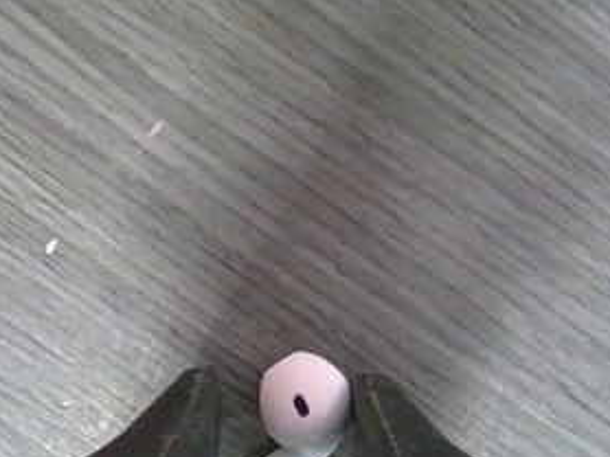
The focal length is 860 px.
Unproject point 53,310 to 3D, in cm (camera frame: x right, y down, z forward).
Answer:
(-4.4, 1.4, 14.9)

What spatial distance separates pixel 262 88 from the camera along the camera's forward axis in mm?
146

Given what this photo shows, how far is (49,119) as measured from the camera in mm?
146

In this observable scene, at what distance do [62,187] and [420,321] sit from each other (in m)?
0.065

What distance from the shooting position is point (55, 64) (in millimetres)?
146

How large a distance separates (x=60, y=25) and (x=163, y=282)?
1.81 inches

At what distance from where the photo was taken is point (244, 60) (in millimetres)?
145

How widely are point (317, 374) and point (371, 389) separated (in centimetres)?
1.6

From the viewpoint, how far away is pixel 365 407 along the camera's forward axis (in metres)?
0.126

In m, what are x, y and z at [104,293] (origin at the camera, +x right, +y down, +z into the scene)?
(-0.035, 0.011, 0.149)

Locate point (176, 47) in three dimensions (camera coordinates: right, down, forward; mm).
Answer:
(-21, -30, 145)

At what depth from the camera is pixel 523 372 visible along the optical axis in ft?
0.489

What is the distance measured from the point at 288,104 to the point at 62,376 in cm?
6.2

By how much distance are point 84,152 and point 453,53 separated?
6.4 centimetres

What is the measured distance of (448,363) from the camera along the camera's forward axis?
0.489ft

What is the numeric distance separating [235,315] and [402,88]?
0.047 metres

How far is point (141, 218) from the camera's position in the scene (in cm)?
14.8

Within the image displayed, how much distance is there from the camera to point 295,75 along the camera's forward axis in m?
0.145
